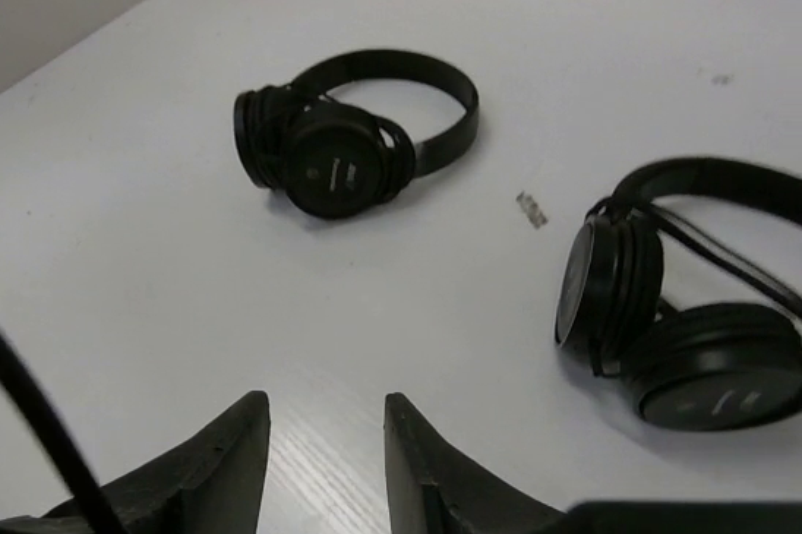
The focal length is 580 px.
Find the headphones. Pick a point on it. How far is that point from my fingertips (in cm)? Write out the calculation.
Where the fingertips would meet: pixel (323, 406), depth ~ 14.9 cm
Headphones: pixel (341, 160), depth ~ 35.0 cm
Forward = object depth - fingertip depth = 35.0 - 14.9 = 20.1 cm
Right of the fingertips ~ 0.3 cm
Down from the fingertips ~ -12.4 cm
Straight-line distance = sqrt(forward**2 + right**2 + down**2) = sqrt(20.1**2 + 0.3**2 + (-12.4)**2) = 23.6 cm
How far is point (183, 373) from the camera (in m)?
0.346
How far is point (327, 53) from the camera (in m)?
0.504
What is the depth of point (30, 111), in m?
0.566
